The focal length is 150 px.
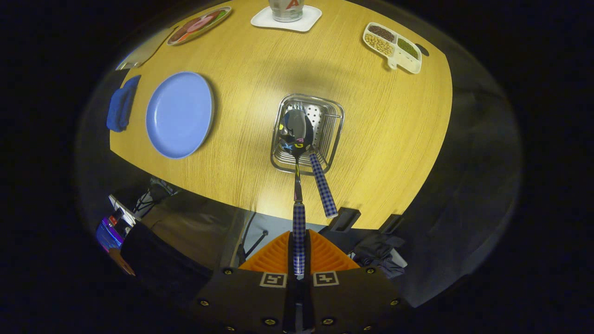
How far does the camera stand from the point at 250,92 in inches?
8.87

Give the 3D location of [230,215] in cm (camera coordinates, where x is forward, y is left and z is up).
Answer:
(43.9, 22.7, -15.9)

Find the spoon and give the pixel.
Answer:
[298,133]

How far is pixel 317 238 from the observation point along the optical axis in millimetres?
119

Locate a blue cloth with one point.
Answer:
(122, 104)

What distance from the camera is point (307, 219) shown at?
14.67 inches

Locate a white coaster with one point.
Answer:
(300, 26)

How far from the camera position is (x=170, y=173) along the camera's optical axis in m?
0.29

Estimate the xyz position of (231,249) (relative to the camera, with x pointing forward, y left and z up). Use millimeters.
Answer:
(356, 200, -253)

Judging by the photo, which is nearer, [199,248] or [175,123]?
[175,123]

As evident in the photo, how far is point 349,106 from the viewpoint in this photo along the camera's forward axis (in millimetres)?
246

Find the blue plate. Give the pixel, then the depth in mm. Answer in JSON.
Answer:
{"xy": [180, 114], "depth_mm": 221}

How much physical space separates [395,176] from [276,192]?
0.28 meters

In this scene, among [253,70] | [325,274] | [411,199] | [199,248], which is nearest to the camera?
[325,274]

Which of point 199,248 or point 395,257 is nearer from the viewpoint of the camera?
point 199,248

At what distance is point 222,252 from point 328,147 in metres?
0.40

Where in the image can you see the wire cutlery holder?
(337, 116)

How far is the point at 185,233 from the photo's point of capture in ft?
0.98

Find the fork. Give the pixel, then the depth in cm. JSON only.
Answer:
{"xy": [322, 185], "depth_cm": 17.5}

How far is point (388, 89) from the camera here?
224 mm

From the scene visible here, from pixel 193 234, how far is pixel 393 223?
23.67 inches

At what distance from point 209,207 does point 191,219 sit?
0.09m

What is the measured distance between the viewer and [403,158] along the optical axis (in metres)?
0.30
